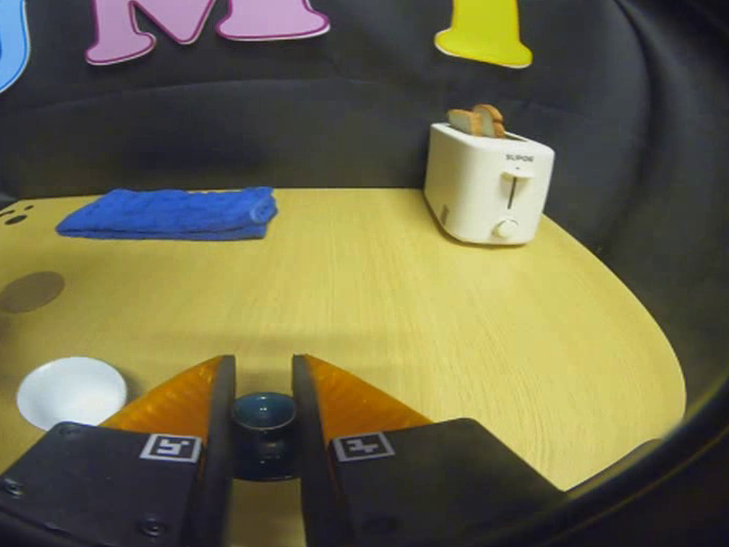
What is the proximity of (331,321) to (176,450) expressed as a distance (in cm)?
22.7

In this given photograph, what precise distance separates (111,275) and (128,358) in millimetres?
154

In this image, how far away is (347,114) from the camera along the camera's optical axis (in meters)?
0.45

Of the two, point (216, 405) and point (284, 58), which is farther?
point (284, 58)

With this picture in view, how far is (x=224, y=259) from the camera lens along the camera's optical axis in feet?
1.15

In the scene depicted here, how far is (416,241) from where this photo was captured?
42.5 cm

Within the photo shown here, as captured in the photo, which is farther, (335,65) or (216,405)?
(335,65)

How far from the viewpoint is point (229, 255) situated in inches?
14.05

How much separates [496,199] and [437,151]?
14.2 cm

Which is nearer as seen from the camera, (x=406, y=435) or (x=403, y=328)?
(x=406, y=435)

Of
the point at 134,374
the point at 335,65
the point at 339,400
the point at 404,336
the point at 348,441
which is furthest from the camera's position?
the point at 335,65

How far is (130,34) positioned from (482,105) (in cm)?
54.1

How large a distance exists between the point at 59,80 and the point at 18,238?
13.62 inches

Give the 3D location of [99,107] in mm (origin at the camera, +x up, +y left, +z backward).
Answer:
(316, 405, -321)

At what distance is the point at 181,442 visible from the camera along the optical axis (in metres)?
0.06

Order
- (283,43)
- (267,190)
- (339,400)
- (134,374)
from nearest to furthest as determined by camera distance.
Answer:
(339,400)
(134,374)
(283,43)
(267,190)

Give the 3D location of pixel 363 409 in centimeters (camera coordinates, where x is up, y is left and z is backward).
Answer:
(-5.2, -0.3, -10.2)

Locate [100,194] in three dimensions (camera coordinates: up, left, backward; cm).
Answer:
(18.2, 51.5, -46.8)

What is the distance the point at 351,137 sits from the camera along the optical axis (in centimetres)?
48.6

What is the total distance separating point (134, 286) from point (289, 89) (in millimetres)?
378

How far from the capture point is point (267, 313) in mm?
283

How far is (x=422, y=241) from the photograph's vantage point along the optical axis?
1.398ft

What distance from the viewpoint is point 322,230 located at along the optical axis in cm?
42.7
